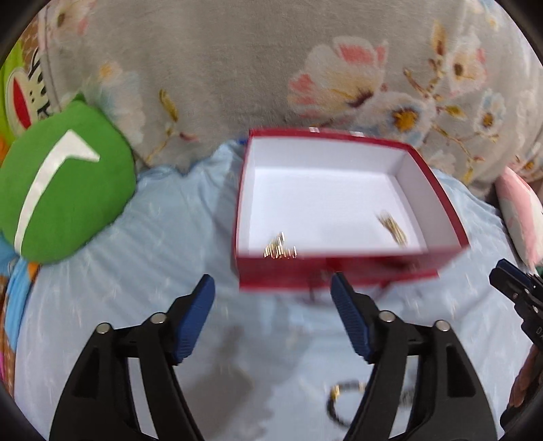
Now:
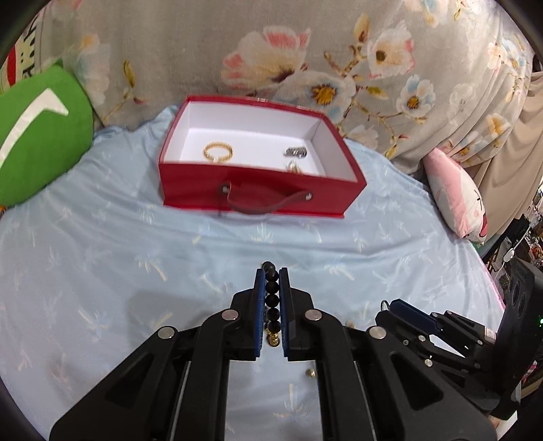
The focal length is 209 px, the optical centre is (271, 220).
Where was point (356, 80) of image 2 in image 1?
[437, 101]
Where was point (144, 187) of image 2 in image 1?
[211, 258]
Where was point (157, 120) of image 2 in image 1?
[213, 160]
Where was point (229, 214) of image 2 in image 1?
[323, 295]
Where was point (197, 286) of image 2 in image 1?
[292, 391]
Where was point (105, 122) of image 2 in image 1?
[149, 162]
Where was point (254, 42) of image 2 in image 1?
[324, 58]
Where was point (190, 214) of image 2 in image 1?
[277, 302]
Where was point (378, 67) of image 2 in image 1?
[456, 83]
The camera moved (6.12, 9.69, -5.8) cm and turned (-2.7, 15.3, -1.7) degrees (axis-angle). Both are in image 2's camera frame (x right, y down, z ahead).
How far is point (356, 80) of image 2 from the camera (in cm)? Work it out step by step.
In image 1: (437, 101)
Lens distortion: too large to triangulate
Depth: about 42.4 cm
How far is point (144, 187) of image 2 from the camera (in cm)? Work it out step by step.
In image 1: (211, 258)
Lens distortion: too large to triangulate
Depth: about 31.3 cm
